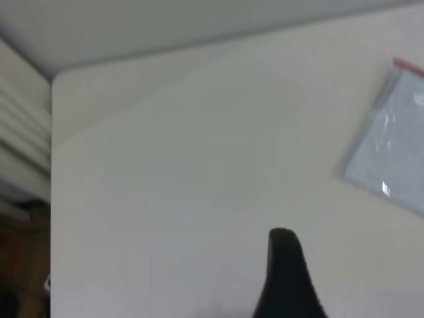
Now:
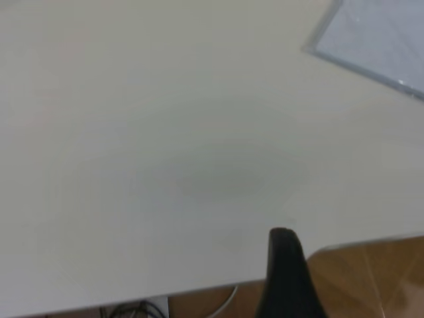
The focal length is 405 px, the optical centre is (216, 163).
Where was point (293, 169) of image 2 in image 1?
[327, 296]
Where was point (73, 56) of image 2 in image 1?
[142, 189]
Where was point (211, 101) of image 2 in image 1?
[256, 231]
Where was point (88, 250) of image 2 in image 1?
out of view
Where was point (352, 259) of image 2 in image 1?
hidden
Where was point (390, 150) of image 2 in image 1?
[408, 279]
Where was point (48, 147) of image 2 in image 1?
[128, 274]
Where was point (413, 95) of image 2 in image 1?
out of view
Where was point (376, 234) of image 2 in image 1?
out of view
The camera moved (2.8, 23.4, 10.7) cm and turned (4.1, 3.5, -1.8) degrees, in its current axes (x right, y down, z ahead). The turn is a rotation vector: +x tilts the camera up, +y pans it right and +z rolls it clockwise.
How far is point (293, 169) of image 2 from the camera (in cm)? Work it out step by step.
Same point in image 1: (327, 296)
Lens distortion: small
Without the rotation = (327, 296) rotated by (-4.1, -3.5, 1.8) degrees = (299, 330)
Parallax in y = 330 − 169 = 161 px
Pixels from centre = 330 − 163 = 167 px
Depth = (focal length × move down − pixels from centre × move ahead) / parallax = (405 × 23.4 − 167 × 10.7) / 161 = (9477 − 1786.9) / 161 = 7690.1 / 161 = 47.8 cm
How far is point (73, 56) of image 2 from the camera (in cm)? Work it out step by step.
Same point in image 1: (142, 189)
Lens distortion: small
Without the rotation = (142, 189) rotated by (-4.1, -3.5, 1.8) degrees = (114, 216)
Parallax in y = 216 − 56 = 160 px
Pixels from centre = 216 − 163 = 53 px
Depth = (focal length × move down − pixels from centre × move ahead) / parallax = (405 × 23.4 − 53 × 10.7) / 160 = (9477 − 567.1) / 160 = 8909.9 / 160 = 55.7 cm
